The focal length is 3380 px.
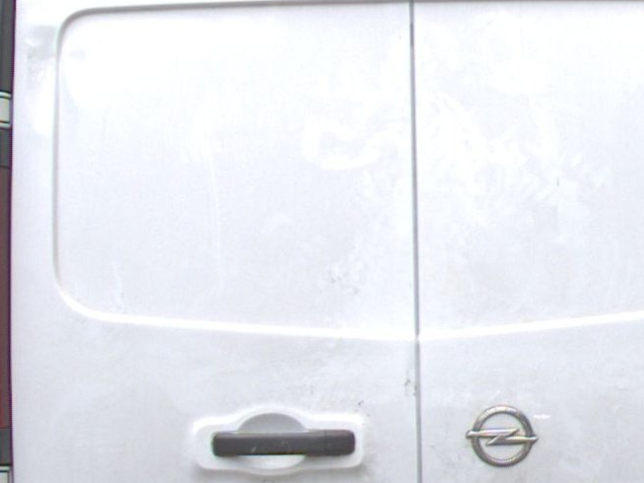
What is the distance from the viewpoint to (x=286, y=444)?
6100mm

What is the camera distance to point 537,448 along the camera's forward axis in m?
6.03

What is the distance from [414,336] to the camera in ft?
20.0

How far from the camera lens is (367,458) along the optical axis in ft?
19.9

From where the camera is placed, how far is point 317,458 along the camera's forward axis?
6.07 m

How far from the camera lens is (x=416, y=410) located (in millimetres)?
6077

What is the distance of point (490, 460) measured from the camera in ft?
19.9

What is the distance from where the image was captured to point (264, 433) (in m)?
6.11
